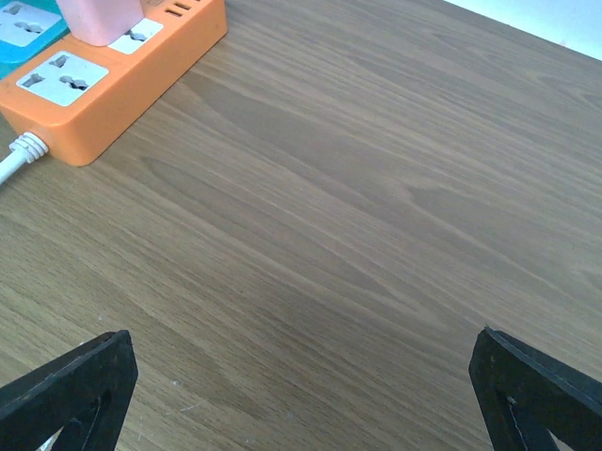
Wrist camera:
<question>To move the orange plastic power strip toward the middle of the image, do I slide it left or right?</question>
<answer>right</answer>
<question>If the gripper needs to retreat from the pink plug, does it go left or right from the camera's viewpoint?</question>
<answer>right</answer>
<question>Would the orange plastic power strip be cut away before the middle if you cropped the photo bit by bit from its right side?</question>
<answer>no</answer>
